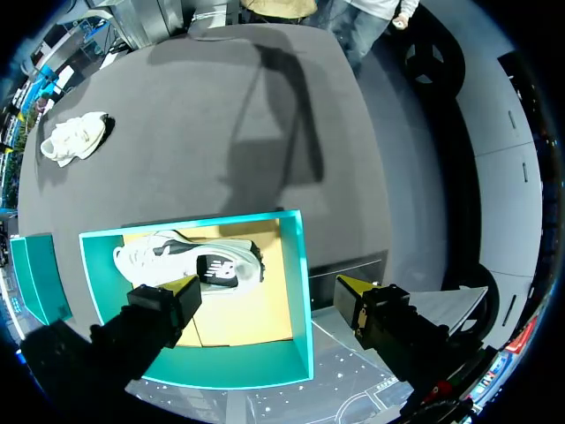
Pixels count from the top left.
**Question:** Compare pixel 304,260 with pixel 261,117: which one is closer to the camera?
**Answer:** Pixel 304,260

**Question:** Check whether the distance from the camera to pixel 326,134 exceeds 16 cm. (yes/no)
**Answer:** Yes

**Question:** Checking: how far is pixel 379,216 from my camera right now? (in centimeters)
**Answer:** 40.1 cm

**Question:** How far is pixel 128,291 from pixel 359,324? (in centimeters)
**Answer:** 44.8 cm

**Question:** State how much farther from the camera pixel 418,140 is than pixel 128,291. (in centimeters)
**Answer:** 103.1 cm

